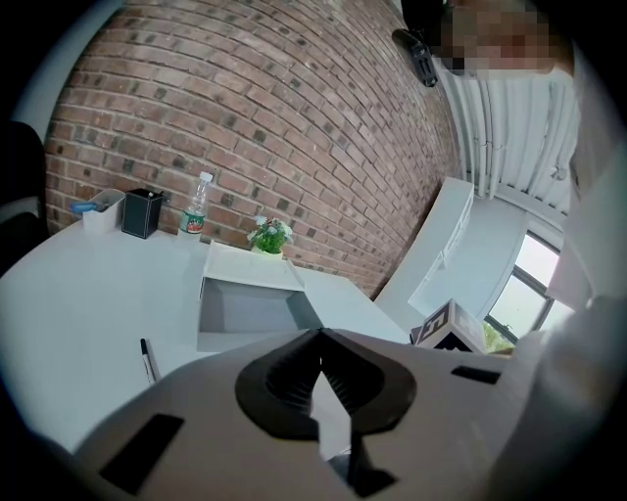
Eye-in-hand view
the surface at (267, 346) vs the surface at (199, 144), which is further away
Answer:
The surface at (199, 144)
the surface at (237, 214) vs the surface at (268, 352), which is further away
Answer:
The surface at (237, 214)
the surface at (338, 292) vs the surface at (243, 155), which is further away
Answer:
The surface at (338, 292)
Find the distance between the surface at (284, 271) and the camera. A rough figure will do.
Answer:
16 in
